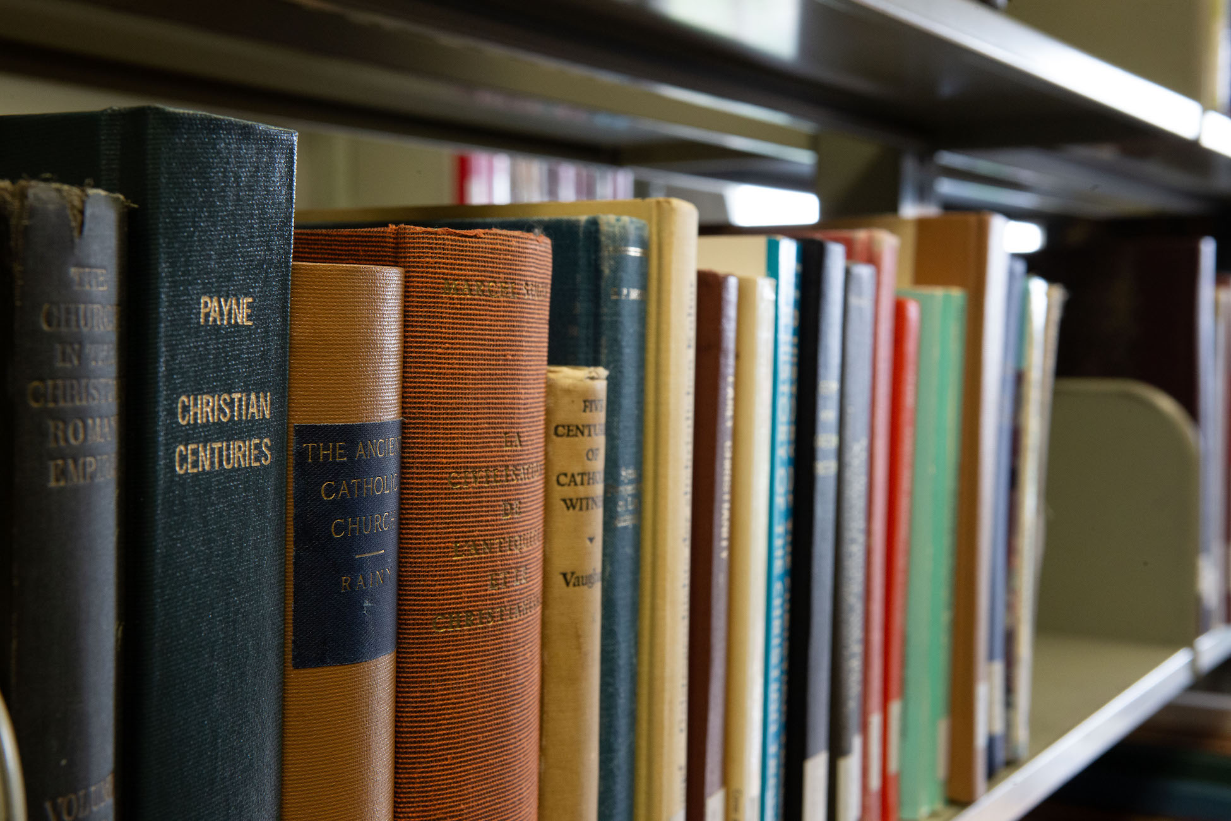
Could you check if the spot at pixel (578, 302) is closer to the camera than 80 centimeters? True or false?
True.
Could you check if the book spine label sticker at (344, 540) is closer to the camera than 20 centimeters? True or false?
False.
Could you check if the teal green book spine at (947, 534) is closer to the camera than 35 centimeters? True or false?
False.
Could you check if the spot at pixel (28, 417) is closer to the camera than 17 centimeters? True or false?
False.
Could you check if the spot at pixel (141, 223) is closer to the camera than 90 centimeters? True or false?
True.
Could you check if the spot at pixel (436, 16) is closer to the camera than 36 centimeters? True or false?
False.
